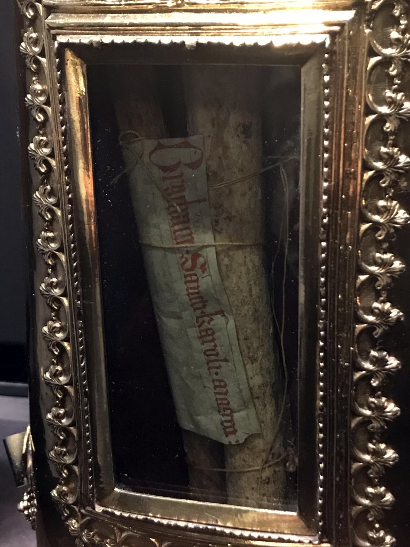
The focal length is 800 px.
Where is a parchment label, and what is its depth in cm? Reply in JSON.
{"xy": [189, 290], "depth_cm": 23.3}
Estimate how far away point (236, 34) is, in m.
0.209
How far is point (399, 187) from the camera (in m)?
0.213
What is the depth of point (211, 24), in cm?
21.0
